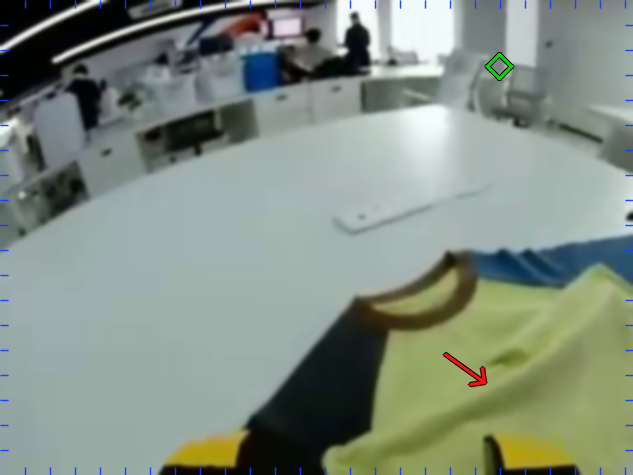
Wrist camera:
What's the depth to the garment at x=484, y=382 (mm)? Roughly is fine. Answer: Approx. 202 mm.
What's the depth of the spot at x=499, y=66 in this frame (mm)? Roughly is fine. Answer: Approx. 3357 mm.
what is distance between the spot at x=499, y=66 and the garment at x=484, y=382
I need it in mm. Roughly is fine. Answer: Approx. 4315 mm.
